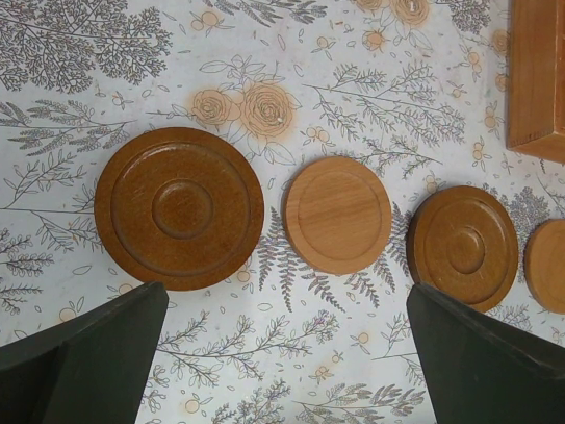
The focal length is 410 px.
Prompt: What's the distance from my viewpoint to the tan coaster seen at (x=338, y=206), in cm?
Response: It's about 30.8 centimeters away.

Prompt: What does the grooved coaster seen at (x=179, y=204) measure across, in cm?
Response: It's about 10.7 centimeters across.

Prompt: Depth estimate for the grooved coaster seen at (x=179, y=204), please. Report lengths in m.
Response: Depth: 0.270 meters.

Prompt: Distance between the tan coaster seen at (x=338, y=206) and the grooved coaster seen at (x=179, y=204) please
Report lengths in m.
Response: Roughly 0.117 meters in a straight line.

